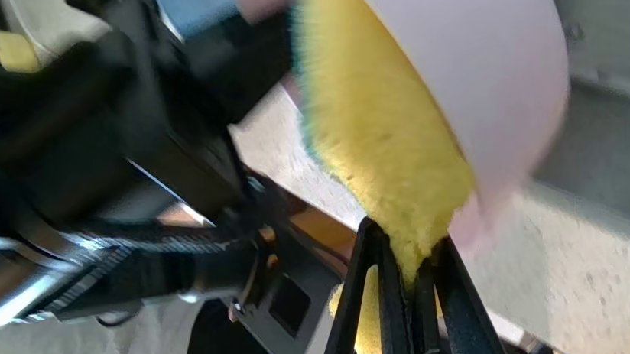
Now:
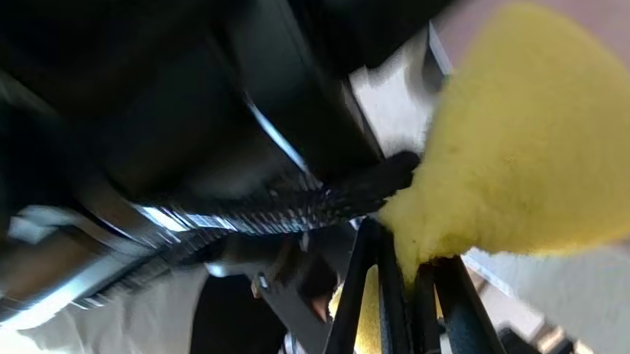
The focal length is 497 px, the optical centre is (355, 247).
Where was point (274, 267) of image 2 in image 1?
[245, 291]
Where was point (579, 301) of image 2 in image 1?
[499, 280]
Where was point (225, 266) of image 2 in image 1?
[199, 294]
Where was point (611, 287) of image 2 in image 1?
[520, 262]
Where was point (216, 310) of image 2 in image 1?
[209, 346]
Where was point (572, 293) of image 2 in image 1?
[492, 274]
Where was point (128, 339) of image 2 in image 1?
out of view
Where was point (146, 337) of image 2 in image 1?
out of view
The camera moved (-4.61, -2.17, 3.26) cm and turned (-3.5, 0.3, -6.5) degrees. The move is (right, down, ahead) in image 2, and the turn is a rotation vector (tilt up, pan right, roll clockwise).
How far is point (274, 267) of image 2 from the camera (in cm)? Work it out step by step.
Same point in image 1: (245, 291)
Lens distortion: small
Corrected for the turn = (245, 291) rotated by (3.5, -0.3, 6.5) degrees = (240, 248)
Disparity in x = 240 − 274 = -34 px
Pixels from centre = 240 − 355 = -115 px
Depth = (focal length × move right − pixels from centre × move ahead) / disparity = (497 × (-4.61) − (-115) × 3.26) / (-34) = (-2291.17 − (-374.9)) / (-34) = -1916.27 / (-34) = 56.4 cm
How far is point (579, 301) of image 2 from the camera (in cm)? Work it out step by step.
Same point in image 1: (499, 280)
Lens distortion: small
Corrected for the turn = (499, 280) rotated by (3.5, -0.3, 6.5) degrees = (493, 265)
Disparity in x = 493 − 579 = -86 px
Pixels from centre = 493 − 355 = 138 px
Depth = (focal length × move right − pixels from centre × move ahead) / disparity = (497 × (-4.61) − 138 × 3.26) / (-86) = (-2291.17 − 449.88) / (-86) = -2741.05 / (-86) = 31.9 cm
